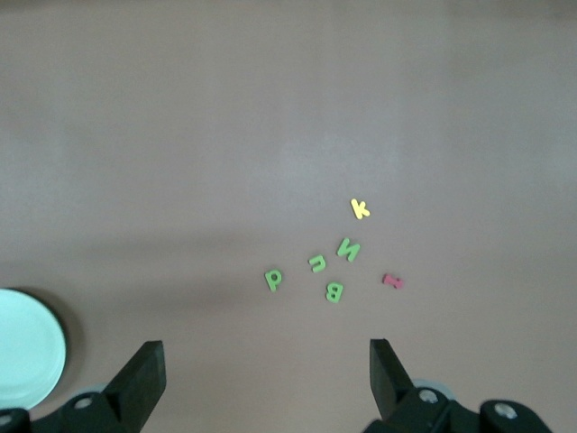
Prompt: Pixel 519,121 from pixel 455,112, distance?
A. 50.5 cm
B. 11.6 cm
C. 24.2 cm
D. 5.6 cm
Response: B

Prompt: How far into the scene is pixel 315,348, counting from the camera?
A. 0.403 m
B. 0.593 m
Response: B

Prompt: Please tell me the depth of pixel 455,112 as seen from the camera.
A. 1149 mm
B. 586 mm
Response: B

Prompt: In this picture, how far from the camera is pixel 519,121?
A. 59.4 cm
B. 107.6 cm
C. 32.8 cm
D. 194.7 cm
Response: A

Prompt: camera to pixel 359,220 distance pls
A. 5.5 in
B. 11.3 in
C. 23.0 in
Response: C

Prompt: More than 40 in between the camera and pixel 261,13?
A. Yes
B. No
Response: B

